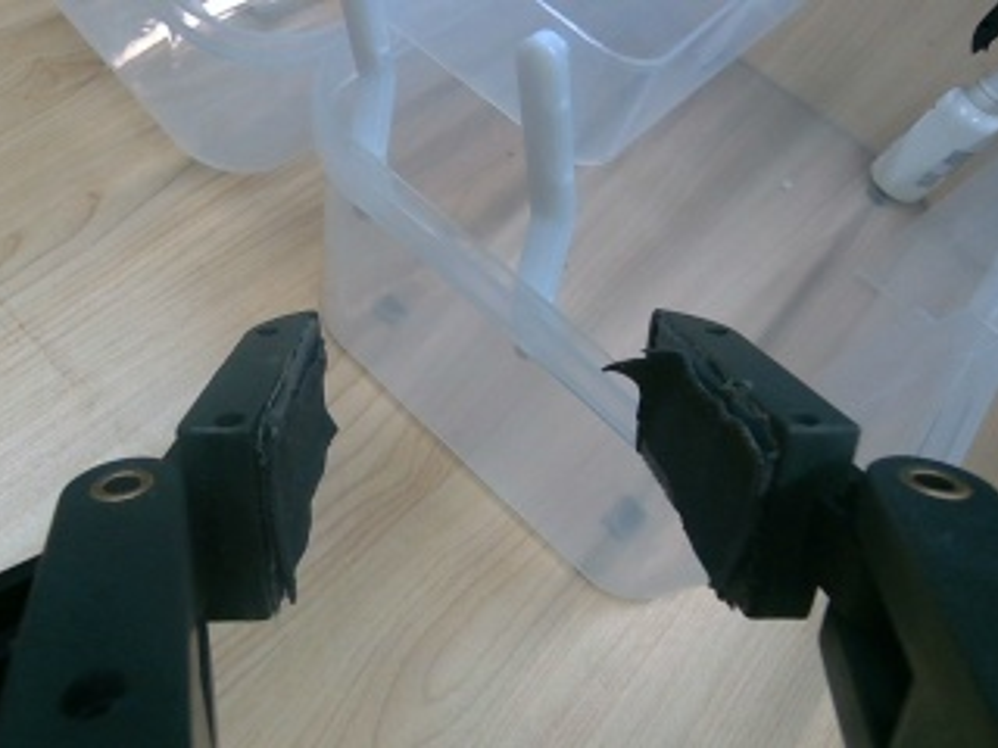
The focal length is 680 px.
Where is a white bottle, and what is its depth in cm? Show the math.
Location: (962, 123)
Edge pixels: (944, 93), (987, 138)
Size in the image = √((987 − 944)² + (138 − 93)²) = 62 px
Actual size ≈ 2.9 cm
Distance from the camera = focal length × actual size ÷ size in the image = 680 × 2.9 ÷ 62 = 31.8 cm
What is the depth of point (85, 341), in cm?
24.2
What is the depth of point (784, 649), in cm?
23.6
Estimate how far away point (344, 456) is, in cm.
24.0
